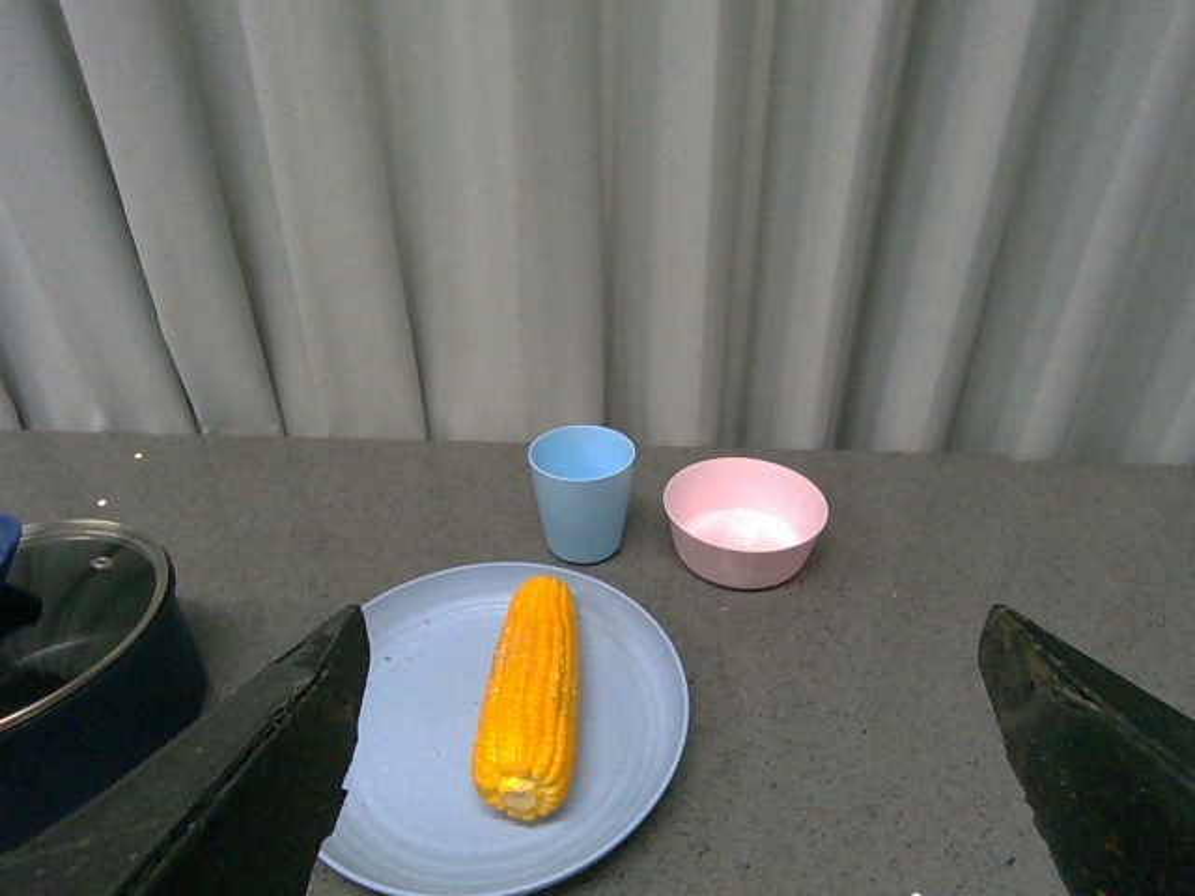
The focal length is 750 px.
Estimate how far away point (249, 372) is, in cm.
69.4
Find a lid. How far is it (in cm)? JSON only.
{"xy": [98, 577], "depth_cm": 45.5}
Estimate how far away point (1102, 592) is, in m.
0.53
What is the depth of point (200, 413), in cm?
71.7
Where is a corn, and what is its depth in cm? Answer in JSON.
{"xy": [525, 751], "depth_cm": 35.6}
